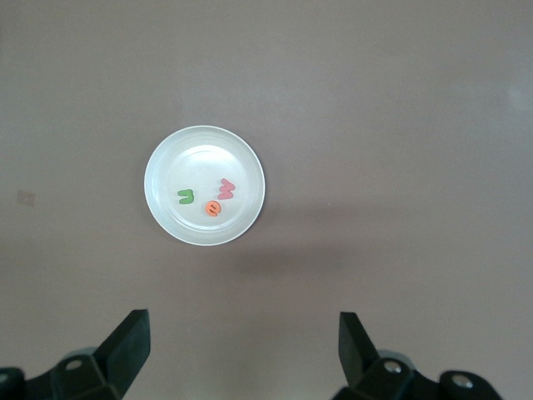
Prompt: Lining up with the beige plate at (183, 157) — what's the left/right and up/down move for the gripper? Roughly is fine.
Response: 129 mm to the left, 88 mm up.

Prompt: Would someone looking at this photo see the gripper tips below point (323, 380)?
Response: No.

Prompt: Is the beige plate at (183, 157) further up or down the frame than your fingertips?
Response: Up.

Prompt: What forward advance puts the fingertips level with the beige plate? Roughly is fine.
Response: 393 mm.

